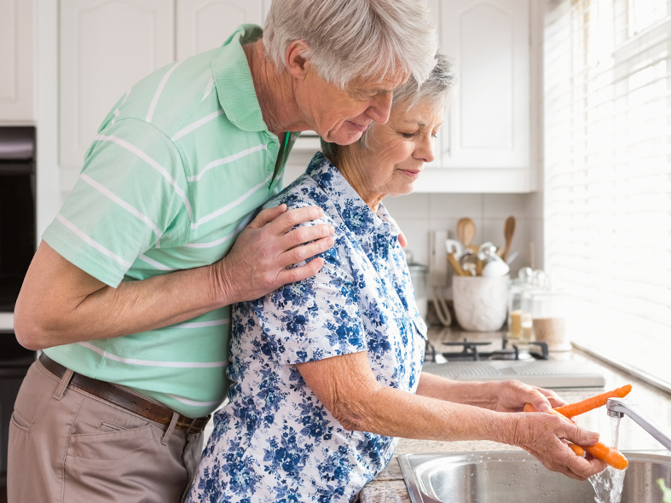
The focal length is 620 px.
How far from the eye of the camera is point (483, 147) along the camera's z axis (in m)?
2.28

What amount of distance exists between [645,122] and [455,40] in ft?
2.91

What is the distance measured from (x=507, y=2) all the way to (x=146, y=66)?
133 centimetres

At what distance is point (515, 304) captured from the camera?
209 centimetres

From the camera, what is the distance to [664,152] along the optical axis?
1.44 meters

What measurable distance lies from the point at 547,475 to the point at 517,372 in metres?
0.55

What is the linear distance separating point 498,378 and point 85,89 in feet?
5.60

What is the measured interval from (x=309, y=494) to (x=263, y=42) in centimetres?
65

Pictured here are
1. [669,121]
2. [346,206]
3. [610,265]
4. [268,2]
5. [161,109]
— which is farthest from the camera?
[268,2]

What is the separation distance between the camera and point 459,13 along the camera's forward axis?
2.24 m

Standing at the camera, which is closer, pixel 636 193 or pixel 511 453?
pixel 511 453

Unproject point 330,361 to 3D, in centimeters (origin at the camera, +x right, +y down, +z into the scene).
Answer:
(-1, 15, 82)

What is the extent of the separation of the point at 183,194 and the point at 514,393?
623mm

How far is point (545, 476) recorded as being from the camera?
1054mm

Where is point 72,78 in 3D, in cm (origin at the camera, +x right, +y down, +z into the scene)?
(-93, -61, 219)

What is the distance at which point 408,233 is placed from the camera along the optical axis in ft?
8.42

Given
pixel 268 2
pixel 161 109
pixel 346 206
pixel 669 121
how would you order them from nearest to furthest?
1. pixel 161 109
2. pixel 346 206
3. pixel 669 121
4. pixel 268 2

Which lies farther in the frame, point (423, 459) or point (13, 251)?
point (13, 251)

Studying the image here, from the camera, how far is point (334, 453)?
2.96 ft

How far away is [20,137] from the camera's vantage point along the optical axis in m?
2.04

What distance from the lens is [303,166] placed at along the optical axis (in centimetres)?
234

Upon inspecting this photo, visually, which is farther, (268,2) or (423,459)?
(268,2)

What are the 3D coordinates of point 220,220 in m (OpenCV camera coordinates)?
(-0.16, -0.04, 0.86)
